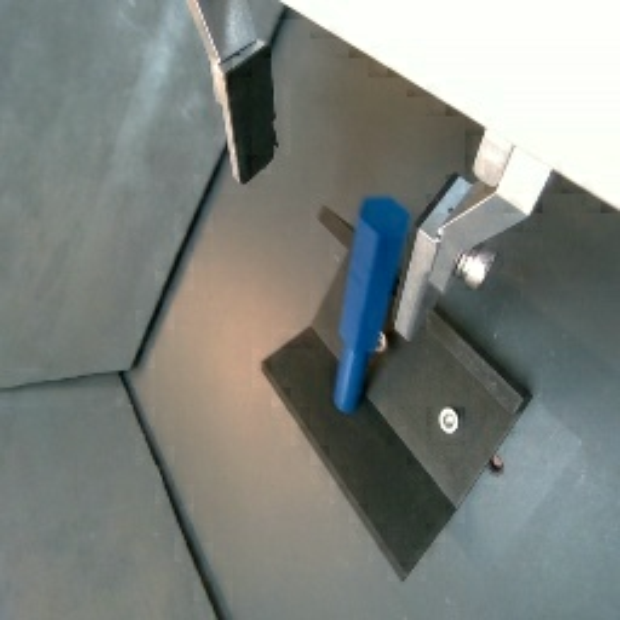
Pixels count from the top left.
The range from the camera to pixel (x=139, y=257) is 345 mm.
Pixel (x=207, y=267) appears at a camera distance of 332 mm.
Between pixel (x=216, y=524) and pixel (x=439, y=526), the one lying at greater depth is pixel (x=216, y=524).
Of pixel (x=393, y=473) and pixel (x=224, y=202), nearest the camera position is pixel (x=393, y=473).
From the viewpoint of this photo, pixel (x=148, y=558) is 300 mm away.
